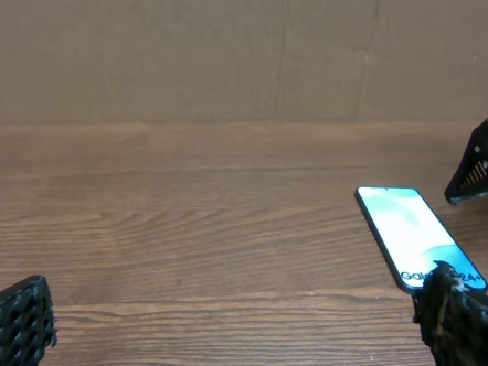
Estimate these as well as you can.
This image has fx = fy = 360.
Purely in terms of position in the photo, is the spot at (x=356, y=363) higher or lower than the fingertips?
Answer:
lower
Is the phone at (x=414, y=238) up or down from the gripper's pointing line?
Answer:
down
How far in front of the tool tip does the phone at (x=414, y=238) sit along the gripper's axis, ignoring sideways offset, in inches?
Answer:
8.7
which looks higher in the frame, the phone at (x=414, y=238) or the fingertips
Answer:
the phone at (x=414, y=238)
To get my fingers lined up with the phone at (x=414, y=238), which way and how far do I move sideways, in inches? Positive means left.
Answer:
-7.4
